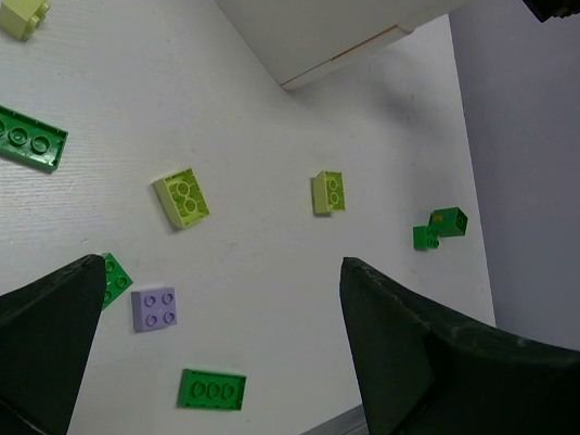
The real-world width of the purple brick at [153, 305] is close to 3.6 cm.
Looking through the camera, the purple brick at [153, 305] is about 34.7 cm away.
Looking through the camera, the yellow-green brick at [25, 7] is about 30.4 cm away.
